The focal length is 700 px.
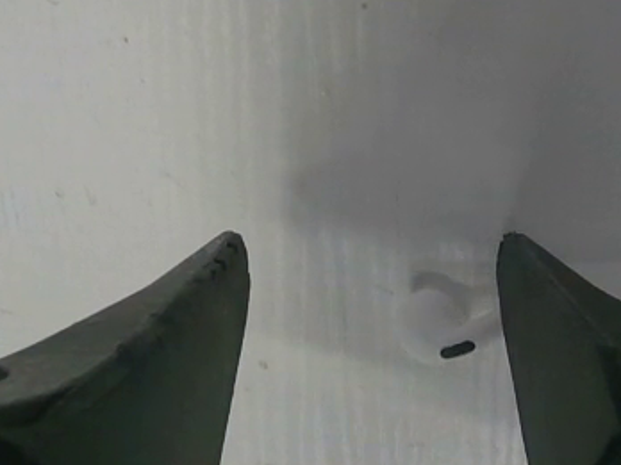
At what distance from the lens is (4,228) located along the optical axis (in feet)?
0.73

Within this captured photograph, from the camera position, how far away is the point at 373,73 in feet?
0.49

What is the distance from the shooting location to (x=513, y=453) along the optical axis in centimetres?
17.0

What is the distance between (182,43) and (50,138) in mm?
56

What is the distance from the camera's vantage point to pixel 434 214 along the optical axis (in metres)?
0.15

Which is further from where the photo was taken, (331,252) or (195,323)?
(331,252)

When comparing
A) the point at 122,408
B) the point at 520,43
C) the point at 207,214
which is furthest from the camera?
the point at 207,214

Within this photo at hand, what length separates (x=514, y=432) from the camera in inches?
6.60

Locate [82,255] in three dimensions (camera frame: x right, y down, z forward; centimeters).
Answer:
(-6.6, 0.6, 21.2)

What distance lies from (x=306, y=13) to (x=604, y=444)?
0.353 feet

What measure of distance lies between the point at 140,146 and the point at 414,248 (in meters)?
0.08

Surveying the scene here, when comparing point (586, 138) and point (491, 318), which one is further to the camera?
point (491, 318)

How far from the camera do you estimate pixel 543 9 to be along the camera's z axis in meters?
0.13

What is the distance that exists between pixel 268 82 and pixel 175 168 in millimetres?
38

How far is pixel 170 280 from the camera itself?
11.7 centimetres

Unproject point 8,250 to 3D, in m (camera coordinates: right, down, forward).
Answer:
(-0.093, 0.005, 0.227)

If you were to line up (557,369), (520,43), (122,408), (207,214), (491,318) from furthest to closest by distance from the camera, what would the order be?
1. (207,214)
2. (491,318)
3. (520,43)
4. (557,369)
5. (122,408)

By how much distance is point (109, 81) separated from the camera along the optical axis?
0.18 m

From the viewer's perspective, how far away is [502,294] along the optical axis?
142 millimetres

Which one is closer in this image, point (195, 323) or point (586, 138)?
point (195, 323)

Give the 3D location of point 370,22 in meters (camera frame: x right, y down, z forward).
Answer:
(0.013, -0.045, 0.145)

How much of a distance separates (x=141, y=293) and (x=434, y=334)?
0.264ft

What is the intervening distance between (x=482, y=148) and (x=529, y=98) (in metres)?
0.01
